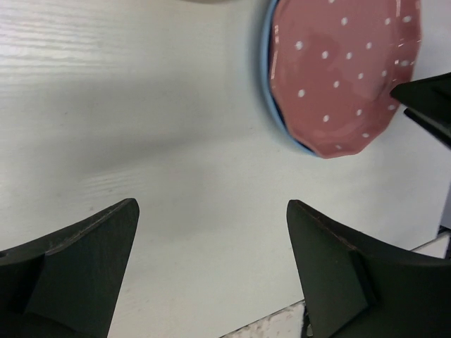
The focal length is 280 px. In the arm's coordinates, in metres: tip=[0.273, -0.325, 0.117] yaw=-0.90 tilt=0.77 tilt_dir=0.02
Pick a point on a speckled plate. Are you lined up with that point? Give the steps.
Speckled plate: at (342, 53)
Going straight down, the gripper lands at: (158, 164)
Error right in the image ≈ 0.174 m
Error up in the image ≈ 0.092 m
Image right, in the arm's axes = (cos(yaw), sin(yaw)) = (cos(-0.90), sin(-0.90)) = (0.622, -0.783)
Image up, in the arm's axes = (-sin(yaw), cos(yaw)) = (0.783, 0.622)
Move = error right · image right + error up · image up = 0.174 · (0.622, -0.783) + 0.092 · (0.783, 0.622) = (0.180, -0.079) m
Goal = tip + move = (0.273, -0.325) + (0.180, -0.079) = (0.453, -0.404) m
Length of the move = √(0.180² + (-0.079)²) = 0.197 m
Lined up (within 0.02 m)? 0.197 ≥ 0.02, so no
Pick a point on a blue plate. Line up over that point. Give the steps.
Blue plate: at (270, 100)
Going straight down, the gripper lands at: (158, 164)
Error right in the image ≈ 0.098 m
Error up in the image ≈ 0.050 m
Image right, in the arm's axes = (cos(yaw), sin(yaw)) = (cos(-0.90), sin(-0.90)) = (0.622, -0.783)
Image up, in the arm's axes = (-sin(yaw), cos(yaw)) = (0.783, 0.622)
Move = error right · image right + error up · image up = 0.098 · (0.622, -0.783) + 0.050 · (0.783, 0.622) = (0.100, -0.046) m
Goal = tip + move = (0.273, -0.325) + (0.100, -0.046) = (0.373, -0.371) m
Length of the move = √(0.100² + (-0.046)²) = 0.110 m
Lined up to begin with (within 0.02 m)? 0.110 ≥ 0.02, so no
